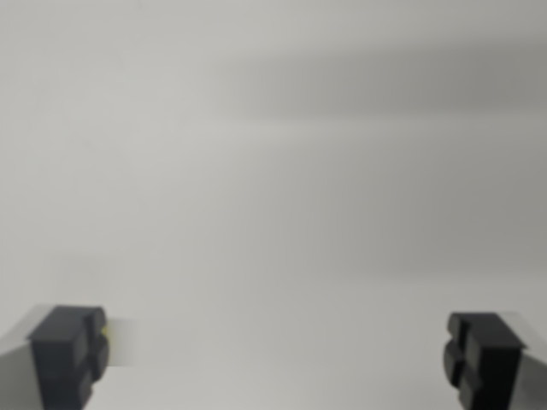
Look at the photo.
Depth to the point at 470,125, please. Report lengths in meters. 0.354 m
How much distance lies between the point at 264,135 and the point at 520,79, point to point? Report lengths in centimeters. 20.6 cm
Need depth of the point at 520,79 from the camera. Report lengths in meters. 0.340 m
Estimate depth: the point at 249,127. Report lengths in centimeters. 36.6 cm
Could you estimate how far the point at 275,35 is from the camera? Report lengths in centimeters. 34.2 cm
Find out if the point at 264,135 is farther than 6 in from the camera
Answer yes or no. Yes
